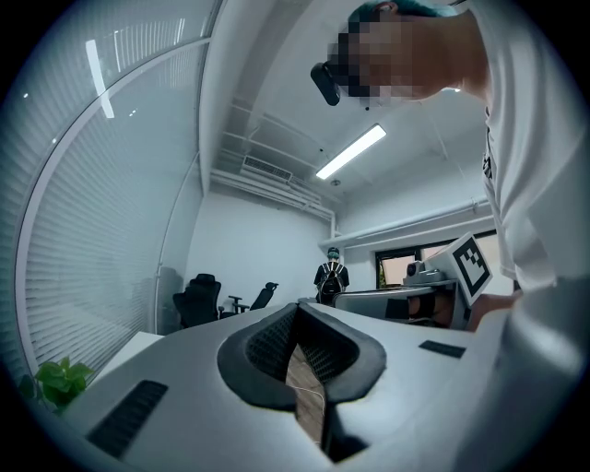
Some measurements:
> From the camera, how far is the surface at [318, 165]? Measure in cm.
I'd estimate 270.9 cm.
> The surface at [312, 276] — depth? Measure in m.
I'd estimate 3.291 m.
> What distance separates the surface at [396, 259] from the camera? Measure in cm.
251.1 cm from the camera.
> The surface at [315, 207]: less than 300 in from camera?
Yes
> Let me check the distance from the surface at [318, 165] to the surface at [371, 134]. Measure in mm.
Straight line: 1476 mm.
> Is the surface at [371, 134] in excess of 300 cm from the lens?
No
